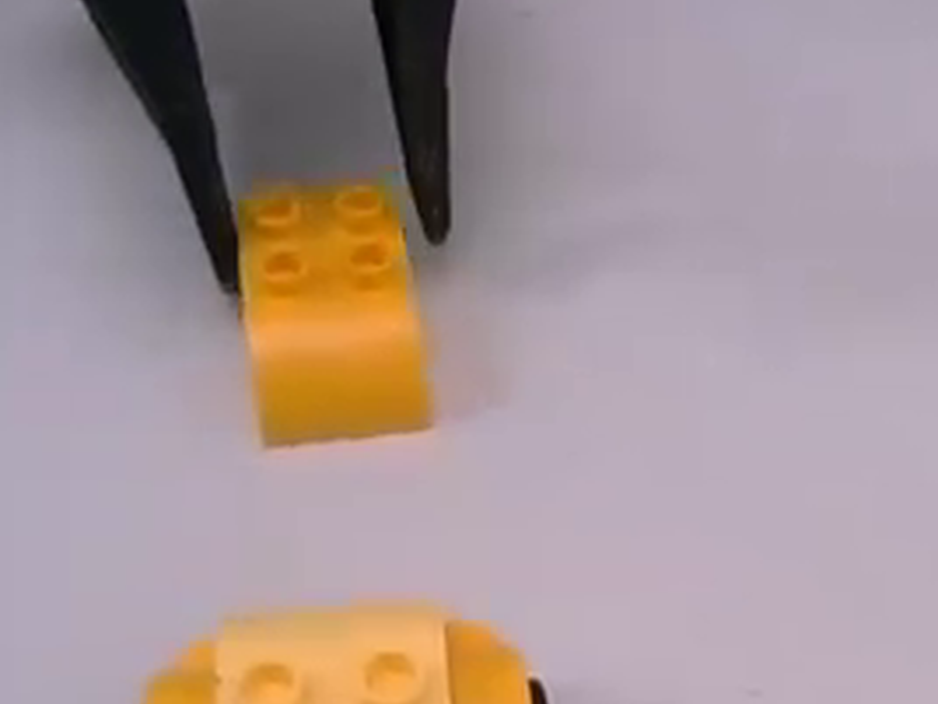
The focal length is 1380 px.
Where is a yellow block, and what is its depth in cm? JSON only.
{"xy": [334, 327], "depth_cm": 24.9}
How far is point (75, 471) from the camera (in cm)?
25.6
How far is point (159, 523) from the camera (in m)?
0.250
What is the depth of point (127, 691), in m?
0.229
